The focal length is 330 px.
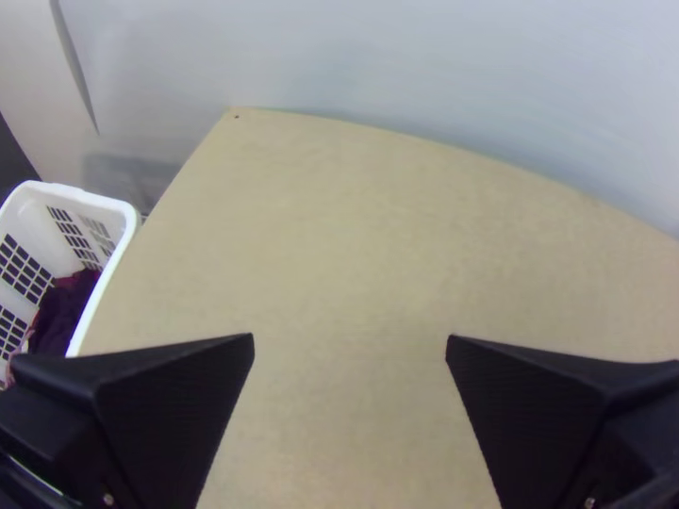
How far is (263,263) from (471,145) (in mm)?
352

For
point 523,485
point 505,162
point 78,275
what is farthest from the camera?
point 78,275

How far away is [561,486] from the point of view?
4.2 cm

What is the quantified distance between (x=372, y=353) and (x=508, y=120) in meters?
0.376

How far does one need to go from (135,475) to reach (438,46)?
18.02 inches

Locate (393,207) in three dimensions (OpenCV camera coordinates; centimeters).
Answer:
(6.2, -5.4, 36.6)

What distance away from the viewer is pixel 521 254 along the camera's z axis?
1.117 feet

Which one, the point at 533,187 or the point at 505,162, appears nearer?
the point at 533,187

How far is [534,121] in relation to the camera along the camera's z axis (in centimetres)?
38.3

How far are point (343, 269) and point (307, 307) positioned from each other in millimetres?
54

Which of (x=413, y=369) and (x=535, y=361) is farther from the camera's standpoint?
(x=413, y=369)

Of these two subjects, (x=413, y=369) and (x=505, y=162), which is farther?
(x=505, y=162)

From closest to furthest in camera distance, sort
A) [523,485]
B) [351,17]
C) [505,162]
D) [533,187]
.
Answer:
[523,485] < [351,17] < [533,187] < [505,162]

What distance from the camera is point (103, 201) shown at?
36.5 cm

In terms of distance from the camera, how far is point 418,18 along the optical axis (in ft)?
1.026

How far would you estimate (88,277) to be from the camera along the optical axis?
1.763ft

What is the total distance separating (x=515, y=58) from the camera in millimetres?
319

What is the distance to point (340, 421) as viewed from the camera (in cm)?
24.3

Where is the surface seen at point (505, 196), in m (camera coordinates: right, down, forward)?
(0.222, -0.079, 0.390)

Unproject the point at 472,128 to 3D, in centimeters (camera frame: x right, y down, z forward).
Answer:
(19.5, -18.6, 42.5)

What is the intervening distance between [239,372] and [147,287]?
0.267 meters

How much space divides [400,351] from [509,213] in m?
0.235

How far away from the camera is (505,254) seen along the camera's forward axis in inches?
13.39
